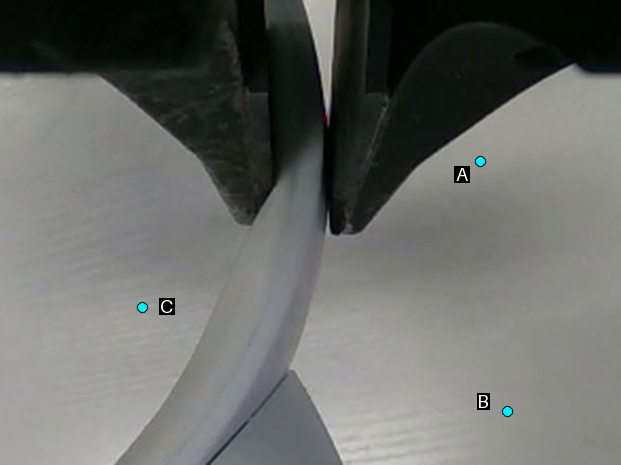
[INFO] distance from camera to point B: 297 mm
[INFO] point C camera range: 325 mm
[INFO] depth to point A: 305 mm
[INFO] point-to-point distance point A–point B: 90 mm
